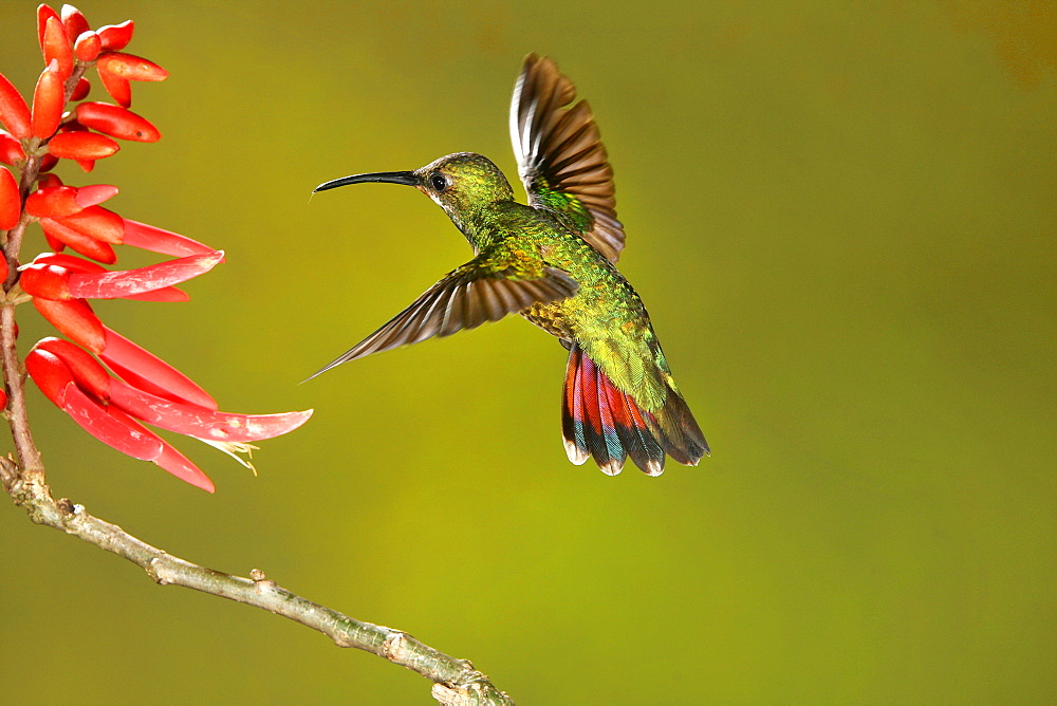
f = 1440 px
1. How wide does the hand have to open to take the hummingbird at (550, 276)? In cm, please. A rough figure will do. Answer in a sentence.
Measured across, the hummingbird at (550, 276) comes to 10 cm.
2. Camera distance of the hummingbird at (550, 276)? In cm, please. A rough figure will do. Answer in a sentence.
Looking through the camera, the hummingbird at (550, 276) is about 34 cm away.
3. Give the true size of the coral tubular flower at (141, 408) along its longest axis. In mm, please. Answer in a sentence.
Taking its longest dimension, the coral tubular flower at (141, 408) measures about 56 mm.
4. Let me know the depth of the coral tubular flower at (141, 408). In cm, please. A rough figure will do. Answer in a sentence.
Looking through the camera, the coral tubular flower at (141, 408) is about 30 cm away.
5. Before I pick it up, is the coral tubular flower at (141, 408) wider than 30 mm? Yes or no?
no
